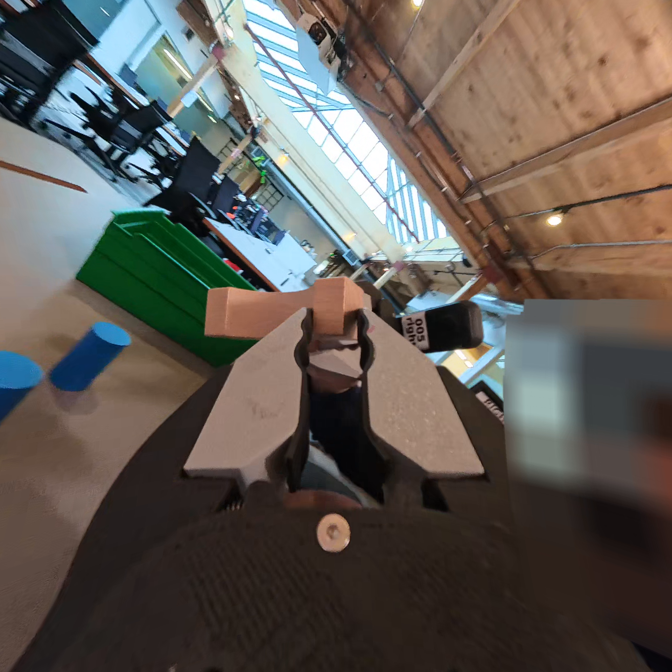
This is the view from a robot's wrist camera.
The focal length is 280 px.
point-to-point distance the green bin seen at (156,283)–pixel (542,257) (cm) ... 467
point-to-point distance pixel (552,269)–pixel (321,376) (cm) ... 442
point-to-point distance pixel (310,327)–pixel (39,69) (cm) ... 341
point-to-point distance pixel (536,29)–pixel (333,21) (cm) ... 261
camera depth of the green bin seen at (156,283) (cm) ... 38
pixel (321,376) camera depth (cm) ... 25
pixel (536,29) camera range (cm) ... 216
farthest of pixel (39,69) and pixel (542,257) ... pixel (542,257)
